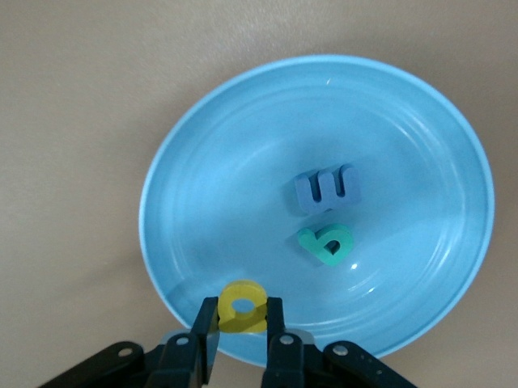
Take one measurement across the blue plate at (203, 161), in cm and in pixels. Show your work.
Physical size ≈ 18.8 cm
Edge pixels: (148, 173), (492, 227)
Apparent size = √((492 − 148)² + (227 − 173)²) = 348 px
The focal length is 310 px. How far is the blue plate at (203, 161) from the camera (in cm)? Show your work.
Distance from the camera = focal length × physical size / apparent size = 310 × 18.8 / 348 = 16.7 cm
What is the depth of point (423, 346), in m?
0.238
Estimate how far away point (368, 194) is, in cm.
18.7
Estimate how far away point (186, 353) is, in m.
0.109
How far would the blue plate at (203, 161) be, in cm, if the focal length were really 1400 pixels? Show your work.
Distance from the camera = focal length × physical size / apparent size = 1400 × 18.8 / 348 = 75.6 cm
